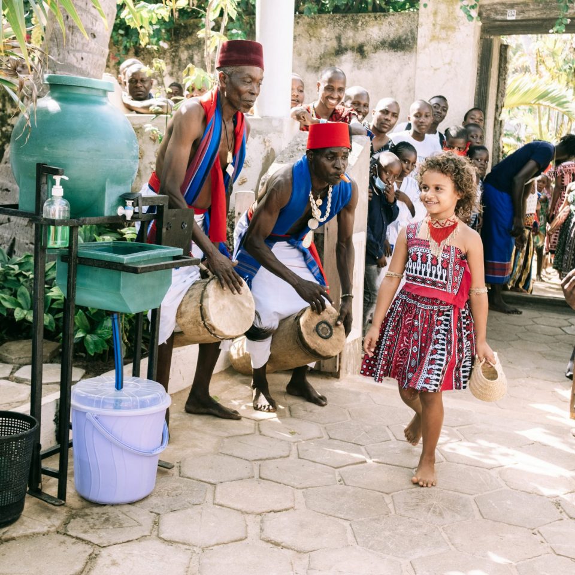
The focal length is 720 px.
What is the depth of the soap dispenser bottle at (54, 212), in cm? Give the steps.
Opposite edges: (56, 175), (56, 248)
Actual size ≈ 30.3 cm
Apparent size = 248 − 175 = 73 px
Depth = focal length × actual size / apparent size = 720 × 30.3 / 73 = 298.8 cm
